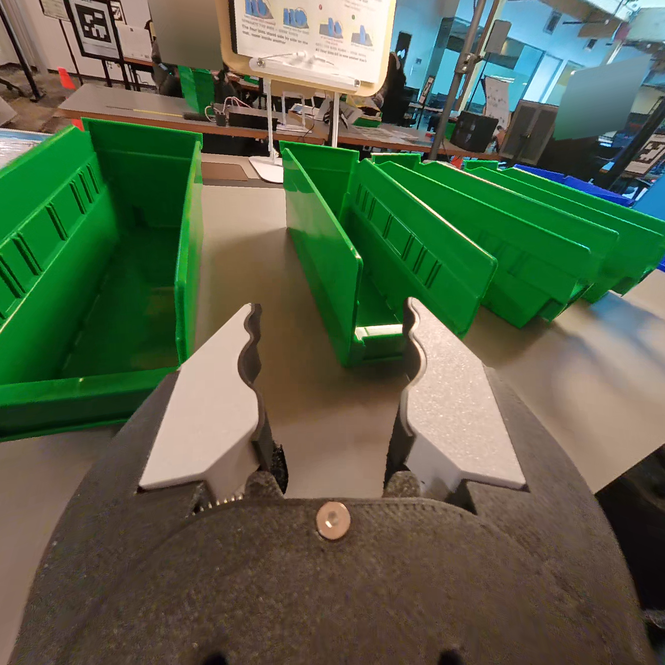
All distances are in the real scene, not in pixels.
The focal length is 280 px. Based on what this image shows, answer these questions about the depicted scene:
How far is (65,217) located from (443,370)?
11.30 inches

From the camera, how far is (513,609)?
0.041 metres

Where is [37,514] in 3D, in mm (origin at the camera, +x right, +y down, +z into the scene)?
(-143, 88, 135)

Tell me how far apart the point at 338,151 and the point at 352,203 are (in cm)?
6.4

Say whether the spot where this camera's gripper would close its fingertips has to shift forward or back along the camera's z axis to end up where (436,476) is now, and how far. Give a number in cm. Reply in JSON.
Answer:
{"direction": "back", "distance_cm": 8.7}

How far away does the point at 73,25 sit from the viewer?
5.863 ft

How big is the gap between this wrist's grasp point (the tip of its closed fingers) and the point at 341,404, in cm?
8.9

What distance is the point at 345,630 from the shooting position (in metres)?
0.039

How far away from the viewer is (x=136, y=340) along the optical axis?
215 millimetres

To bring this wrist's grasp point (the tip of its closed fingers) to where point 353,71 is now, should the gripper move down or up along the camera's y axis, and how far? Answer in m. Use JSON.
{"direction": "up", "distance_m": 0.503}

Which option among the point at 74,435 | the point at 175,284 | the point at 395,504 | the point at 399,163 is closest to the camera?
the point at 395,504

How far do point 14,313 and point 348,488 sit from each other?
0.215 m

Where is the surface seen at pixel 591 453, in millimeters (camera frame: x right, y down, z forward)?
(197, 92, 213)

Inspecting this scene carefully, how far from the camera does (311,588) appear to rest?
0.043 metres

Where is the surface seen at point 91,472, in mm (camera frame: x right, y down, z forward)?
(-54, 31, 62)

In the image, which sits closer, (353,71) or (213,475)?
(213,475)

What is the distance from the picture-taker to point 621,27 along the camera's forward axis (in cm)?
462.9

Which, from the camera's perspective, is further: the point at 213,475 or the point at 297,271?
the point at 297,271

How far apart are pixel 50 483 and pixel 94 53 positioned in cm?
302.0

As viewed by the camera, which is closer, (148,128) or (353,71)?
(148,128)

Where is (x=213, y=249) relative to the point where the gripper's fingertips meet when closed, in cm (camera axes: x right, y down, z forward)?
(-14.0, -8.1, 17.5)

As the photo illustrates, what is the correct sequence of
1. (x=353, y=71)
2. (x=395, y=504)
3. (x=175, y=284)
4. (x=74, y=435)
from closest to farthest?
(x=395, y=504), (x=175, y=284), (x=74, y=435), (x=353, y=71)

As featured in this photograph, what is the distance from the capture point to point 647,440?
0.231 m

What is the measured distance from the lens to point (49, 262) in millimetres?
190

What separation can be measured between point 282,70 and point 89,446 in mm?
648

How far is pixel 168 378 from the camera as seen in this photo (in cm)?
8.6

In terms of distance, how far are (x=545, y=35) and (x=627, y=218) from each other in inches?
299.66
